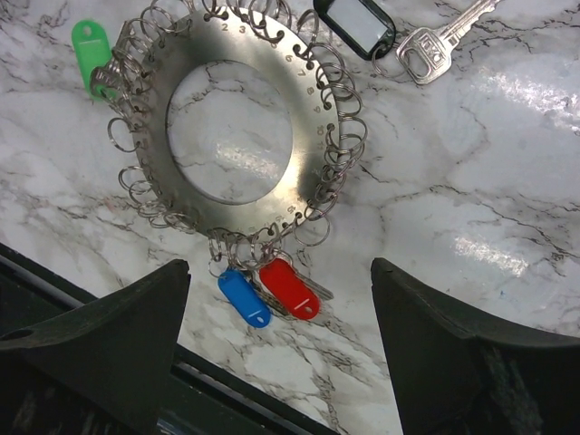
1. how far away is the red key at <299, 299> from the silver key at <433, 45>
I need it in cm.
16.3 centimeters
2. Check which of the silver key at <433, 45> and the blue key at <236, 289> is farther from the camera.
the blue key
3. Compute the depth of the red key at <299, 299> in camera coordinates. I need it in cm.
23.4 centimeters
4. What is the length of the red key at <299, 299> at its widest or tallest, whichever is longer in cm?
4.6 centimeters
